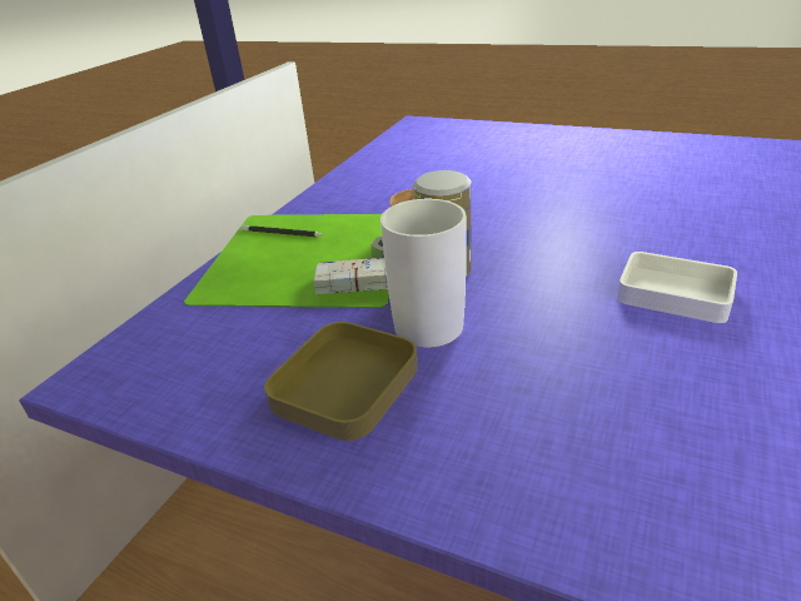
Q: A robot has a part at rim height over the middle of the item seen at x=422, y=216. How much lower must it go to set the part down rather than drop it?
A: 130 millimeters
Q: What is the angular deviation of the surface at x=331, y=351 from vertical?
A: 90 deg
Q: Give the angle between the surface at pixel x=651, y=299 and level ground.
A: 90 deg
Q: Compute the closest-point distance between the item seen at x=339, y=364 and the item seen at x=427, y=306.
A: 15 millimeters
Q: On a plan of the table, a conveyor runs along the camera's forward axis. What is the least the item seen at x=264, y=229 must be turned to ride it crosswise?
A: 18 deg
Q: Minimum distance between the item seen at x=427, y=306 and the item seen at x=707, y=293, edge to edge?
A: 176 millimeters
